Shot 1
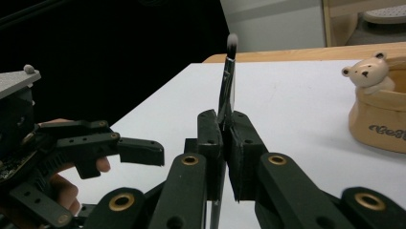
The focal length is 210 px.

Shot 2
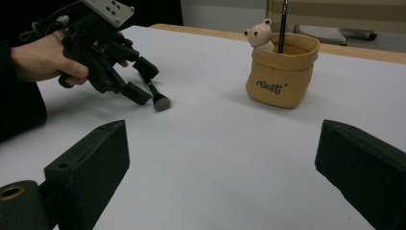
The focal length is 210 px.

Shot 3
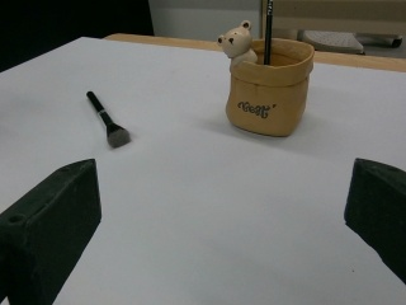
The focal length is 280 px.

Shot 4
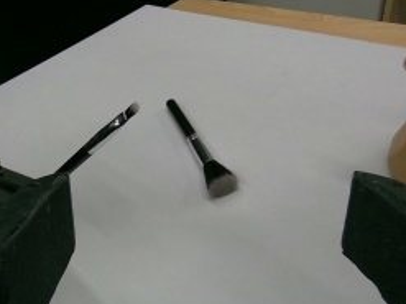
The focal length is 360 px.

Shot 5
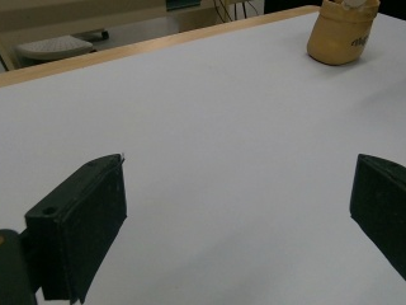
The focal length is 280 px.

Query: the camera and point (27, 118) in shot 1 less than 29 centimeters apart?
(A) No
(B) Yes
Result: (B) Yes
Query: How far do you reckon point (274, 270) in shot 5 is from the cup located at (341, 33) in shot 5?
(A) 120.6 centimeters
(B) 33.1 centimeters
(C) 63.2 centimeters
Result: (B) 33.1 centimeters
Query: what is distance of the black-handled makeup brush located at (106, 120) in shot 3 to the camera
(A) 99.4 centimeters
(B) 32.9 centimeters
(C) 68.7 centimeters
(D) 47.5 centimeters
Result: (B) 32.9 centimeters
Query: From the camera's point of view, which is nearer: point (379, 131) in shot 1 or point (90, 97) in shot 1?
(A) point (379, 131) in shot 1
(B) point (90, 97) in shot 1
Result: (A) point (379, 131) in shot 1
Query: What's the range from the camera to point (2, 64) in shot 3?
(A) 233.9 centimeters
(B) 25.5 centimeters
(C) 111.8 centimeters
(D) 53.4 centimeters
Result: (C) 111.8 centimeters
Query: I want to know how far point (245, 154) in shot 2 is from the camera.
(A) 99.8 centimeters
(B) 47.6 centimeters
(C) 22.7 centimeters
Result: (C) 22.7 centimeters
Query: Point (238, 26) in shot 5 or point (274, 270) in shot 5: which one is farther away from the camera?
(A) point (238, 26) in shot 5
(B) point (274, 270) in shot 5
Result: (A) point (238, 26) in shot 5
